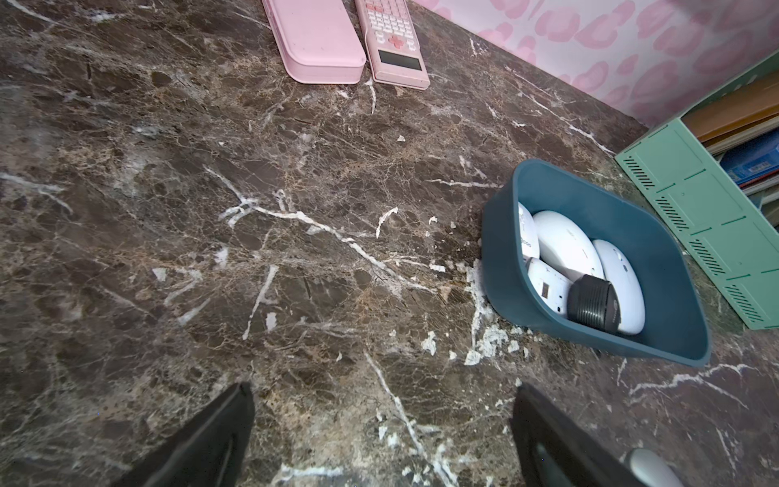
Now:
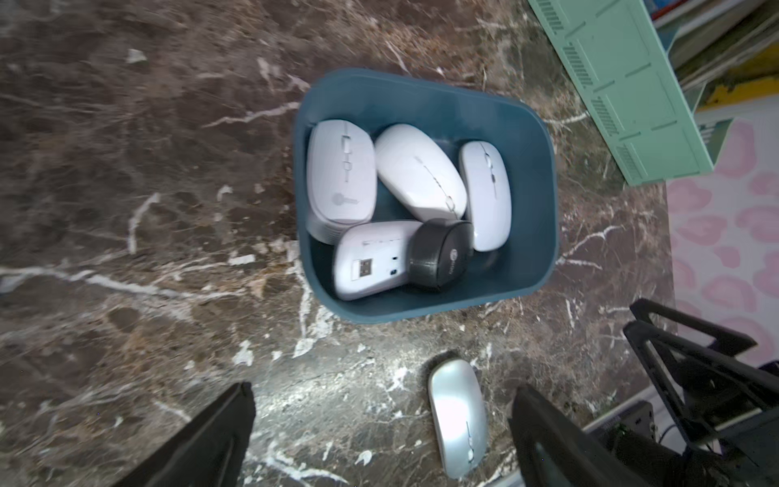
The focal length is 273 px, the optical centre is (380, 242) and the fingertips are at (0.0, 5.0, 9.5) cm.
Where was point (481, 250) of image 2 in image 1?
[621, 328]
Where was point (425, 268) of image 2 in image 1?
[592, 308]
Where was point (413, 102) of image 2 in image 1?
[565, 196]
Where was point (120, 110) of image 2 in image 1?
[388, 160]
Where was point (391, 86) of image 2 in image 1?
[559, 177]
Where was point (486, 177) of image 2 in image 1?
[619, 266]
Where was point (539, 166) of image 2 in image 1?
[667, 265]
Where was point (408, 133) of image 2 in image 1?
[558, 217]
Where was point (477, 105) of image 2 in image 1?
[610, 208]
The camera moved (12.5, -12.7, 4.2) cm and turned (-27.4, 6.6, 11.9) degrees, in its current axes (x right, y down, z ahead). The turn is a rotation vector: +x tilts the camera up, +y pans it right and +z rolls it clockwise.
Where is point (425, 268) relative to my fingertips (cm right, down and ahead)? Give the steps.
Same point in image 1: (592, 308)
Lens distortion: small
Without the rotation = (592, 308) rotated by (27.4, -6.6, -11.9) degrees = (547, 135)
Disparity in y = 135 − 268 = -133 px
Pixels from centre = 135 − 242 = -107 px
Depth = (focal length × move down − pixels from centre × move ahead) / disparity = (273 × (-12.7) − (-107) × 4.2) / (-133) = (-3467.1 − (-449.4)) / (-133) = -3017.7 / (-133) = 22.7 cm
Right of the camera ≈ 3.7 cm
Down from the camera ≈ 2.0 cm
Offset = (right, down, depth) − fingertips = (3.7, 2.0, 22.7) − (0.0, 5.0, 9.5) = (3.7, -3.0, 13.2) cm
Between the fingers? no
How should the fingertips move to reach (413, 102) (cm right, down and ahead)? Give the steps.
Same point in image 1: (565, 196)
Lens distortion: small
Without the rotation = (565, 196) rotated by (27.4, -6.6, -11.9) degrees = (533, 2)
Disparity in x = 533 − 413 = 120 px
Pixels from centre = 533 − 380 = 153 px
Depth = (focal length × move right − pixels from centre × move ahead) / disparity = (273 × 12.5 − 153 × 4.2) / 120 = (3412.5 − 642.6) / 120 = 2769.9 / 120 = 23.1 cm
Right of the camera ≈ 2.8 cm
Down from the camera ≈ -11.1 cm
Offset = (right, down, depth) − fingertips = (2.8, -11.1, 23.1) − (0.0, 5.0, 9.5) = (2.8, -16.1, 13.6) cm
Between the fingers? no
